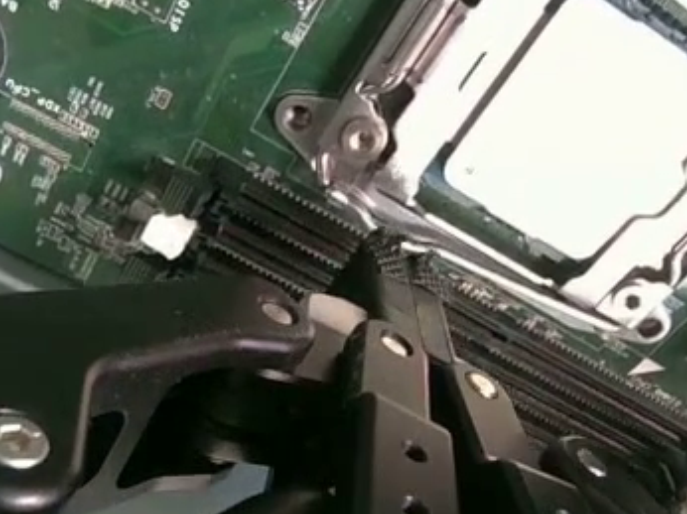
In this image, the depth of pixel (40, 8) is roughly 15.3 cm.
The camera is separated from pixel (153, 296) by 9.9 cm.
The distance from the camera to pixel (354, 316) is 13.0 cm.
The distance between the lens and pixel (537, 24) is 14.4 cm.
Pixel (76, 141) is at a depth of 16.6 cm.
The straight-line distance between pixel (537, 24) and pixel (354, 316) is 6.2 cm.
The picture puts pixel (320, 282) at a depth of 17.7 cm.
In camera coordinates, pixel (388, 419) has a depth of 9.4 cm.
